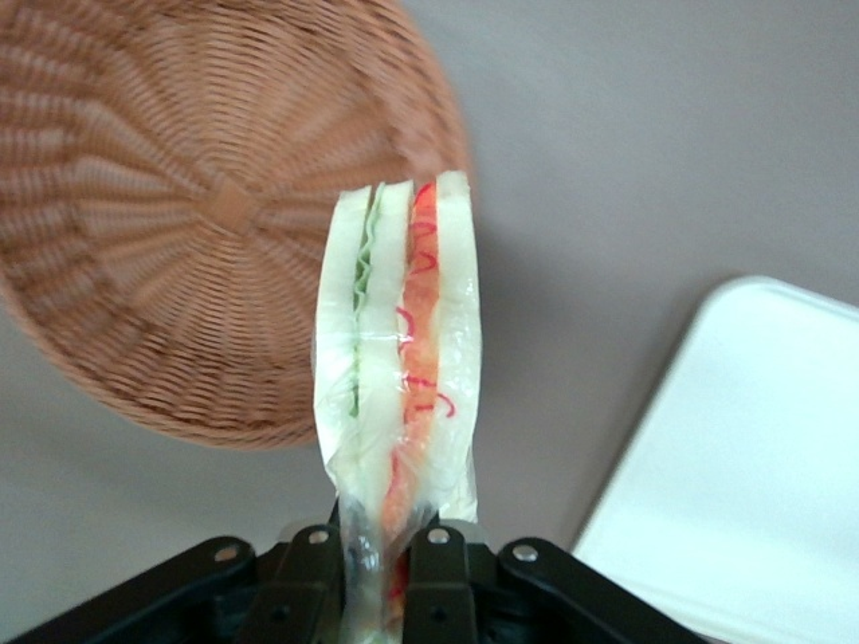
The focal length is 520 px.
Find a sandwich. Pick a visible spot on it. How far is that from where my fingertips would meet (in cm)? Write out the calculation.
Where the fingertips would meet: at (394, 495), depth: about 16.3 cm
Sandwich: at (396, 361), depth: about 14.4 cm
Ahead = object depth - fingertip depth = 14.4 - 16.3 = -1.9 cm
Right of the fingertips: about 0.2 cm
Down from the fingertips: about -4.3 cm
Straight-line distance = sqrt(ahead^2 + right^2 + down^2) = sqrt((-1.9)^2 + 0.2^2 + (-4.3)^2) = 4.7 cm
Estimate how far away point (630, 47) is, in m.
0.291
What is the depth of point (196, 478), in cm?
40.5
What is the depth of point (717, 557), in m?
0.391
